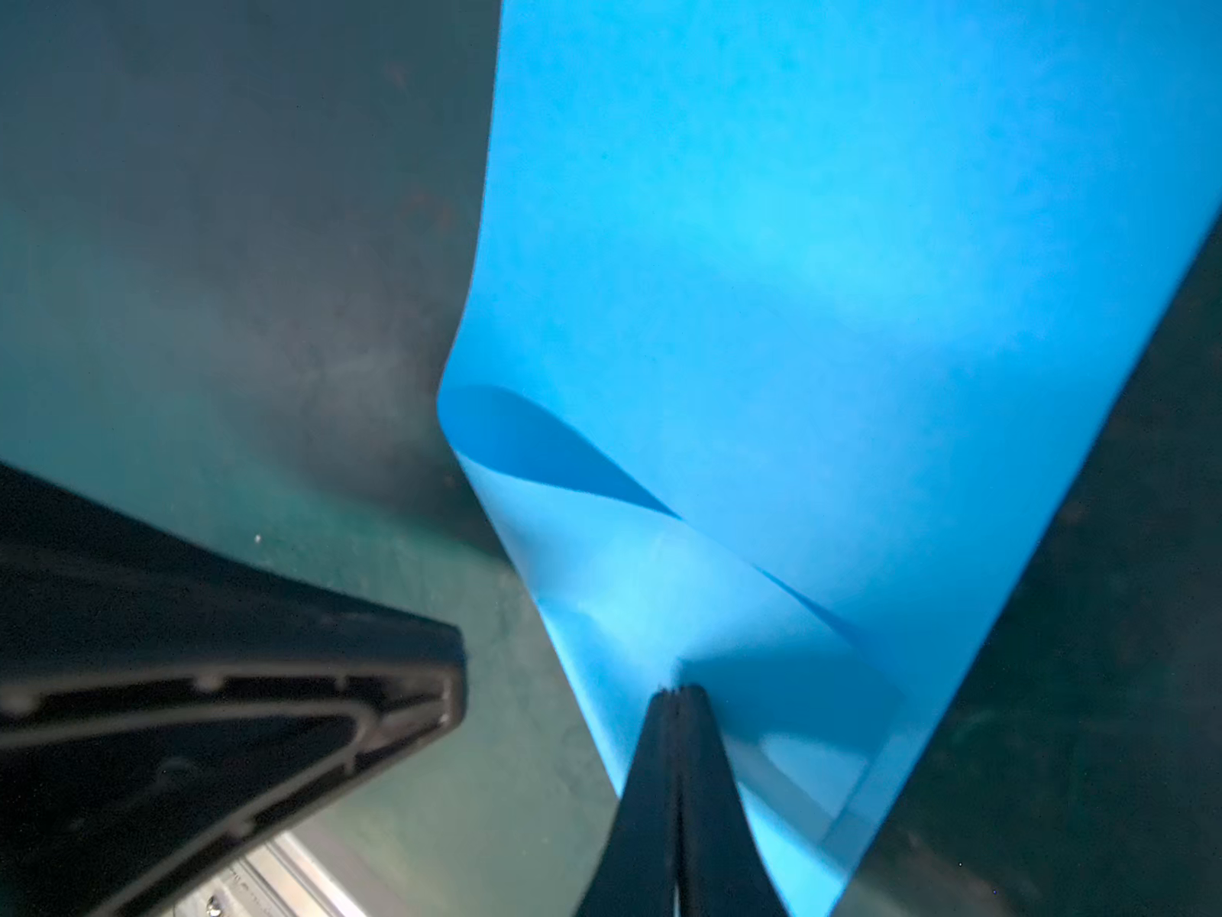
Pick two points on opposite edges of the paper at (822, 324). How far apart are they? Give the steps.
Real size: about 9.9 cm
Opposite edges: (490, 141), (1080, 466)
Apparent size = sqrt((1080 - 490)^2 + (466 - 141)^2) = 674 px
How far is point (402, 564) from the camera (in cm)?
12.9
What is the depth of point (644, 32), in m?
0.071
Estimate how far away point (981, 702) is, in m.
0.074
